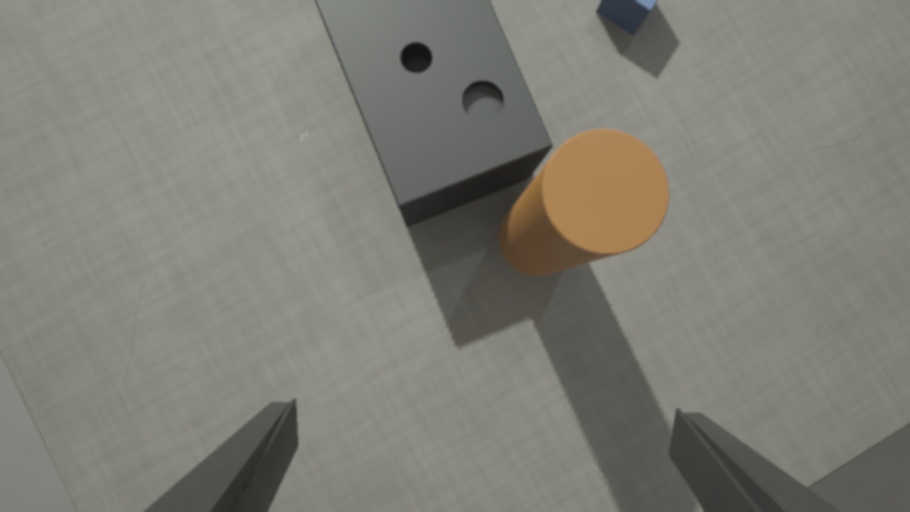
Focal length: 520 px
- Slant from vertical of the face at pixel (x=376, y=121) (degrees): 89
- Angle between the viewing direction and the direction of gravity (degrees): 6
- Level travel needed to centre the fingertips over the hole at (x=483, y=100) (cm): 8
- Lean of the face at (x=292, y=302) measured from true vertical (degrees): 90
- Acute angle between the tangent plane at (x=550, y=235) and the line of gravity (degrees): 0
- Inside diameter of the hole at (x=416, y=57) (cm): 1
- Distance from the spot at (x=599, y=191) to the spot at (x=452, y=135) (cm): 5
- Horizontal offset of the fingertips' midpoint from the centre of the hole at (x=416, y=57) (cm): 10
